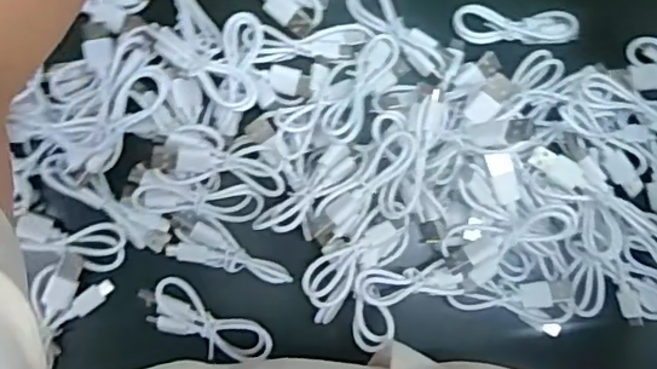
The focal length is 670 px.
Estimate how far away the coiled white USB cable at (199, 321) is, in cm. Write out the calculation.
Edges: (143, 289), (264, 359)
Actual size ≈ 7.6 cm
Size in the image = √((264 - 143)² + (359 - 289)²) = 140 px
Distance from the camera = focal length × actual size / size in the image = 670 × 7.6 / 140 = 36.4 cm
